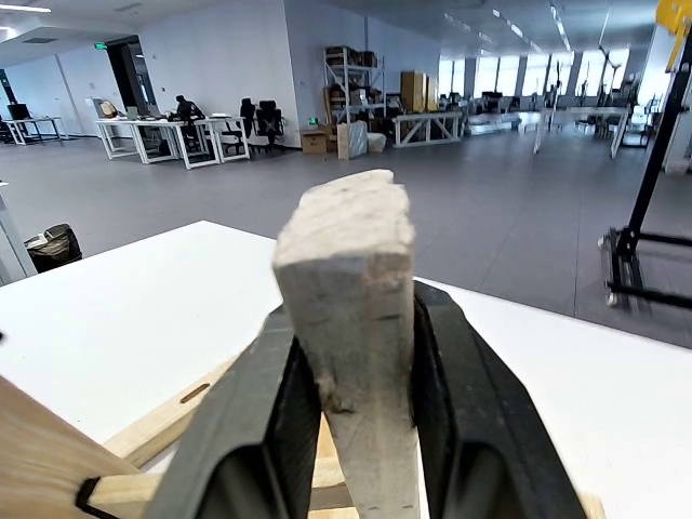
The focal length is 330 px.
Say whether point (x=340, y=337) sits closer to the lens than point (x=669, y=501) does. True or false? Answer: true
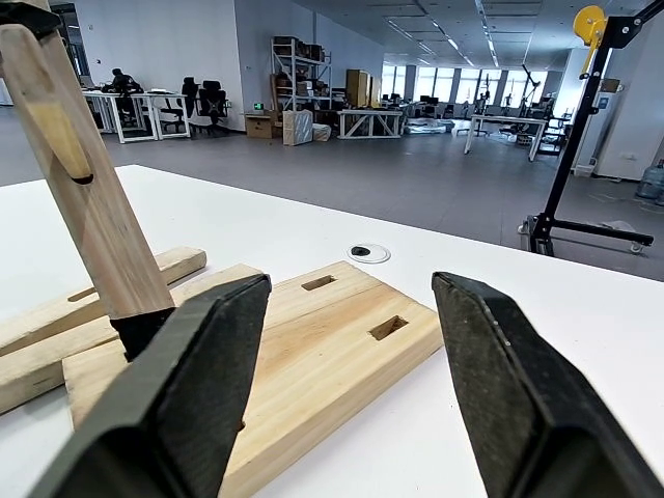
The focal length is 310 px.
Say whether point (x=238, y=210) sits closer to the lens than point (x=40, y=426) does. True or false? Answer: false
